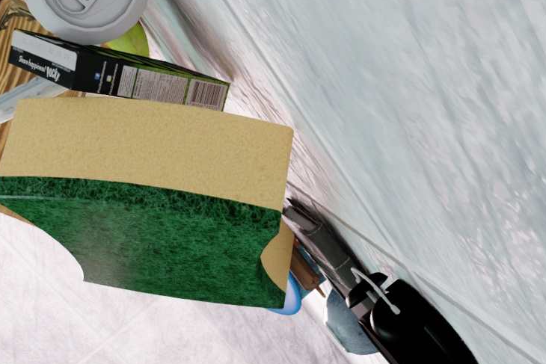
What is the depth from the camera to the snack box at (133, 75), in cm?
51.9
